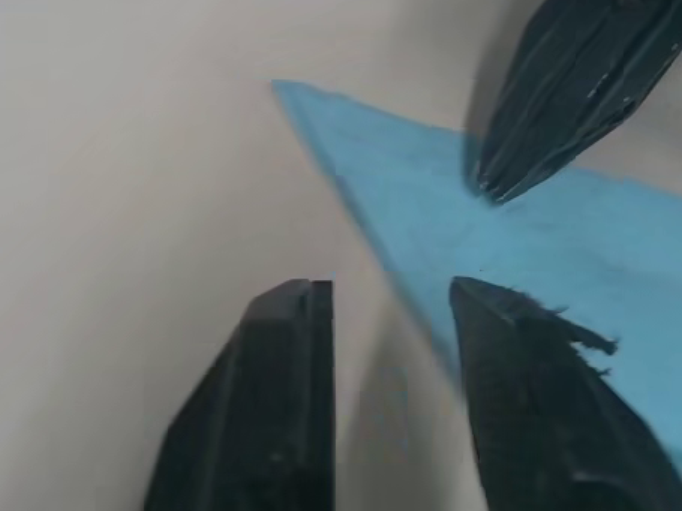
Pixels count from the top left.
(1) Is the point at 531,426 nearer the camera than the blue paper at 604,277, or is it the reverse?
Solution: The point at 531,426 is in front.
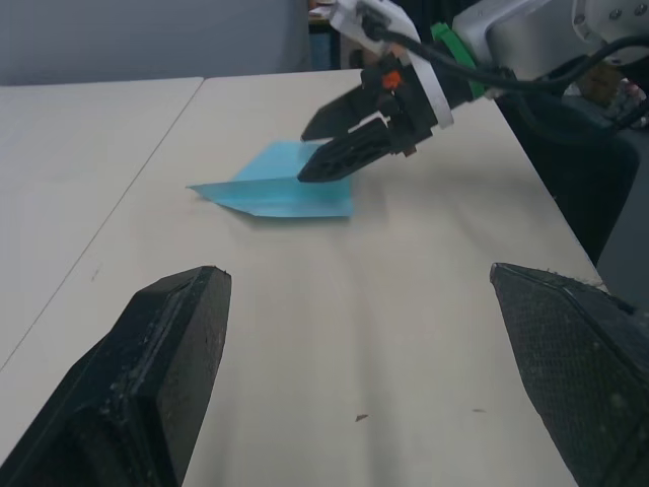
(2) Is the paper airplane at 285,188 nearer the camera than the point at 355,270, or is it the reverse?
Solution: The point at 355,270 is in front.
